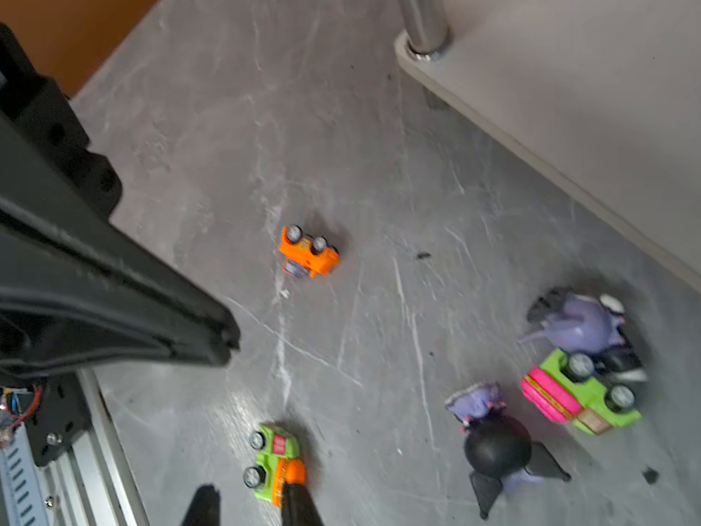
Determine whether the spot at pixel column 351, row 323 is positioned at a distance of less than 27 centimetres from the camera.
no
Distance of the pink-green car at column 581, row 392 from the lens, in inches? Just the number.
11.7
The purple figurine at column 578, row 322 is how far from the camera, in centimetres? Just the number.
29.4
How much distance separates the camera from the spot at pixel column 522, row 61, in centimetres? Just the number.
31.2
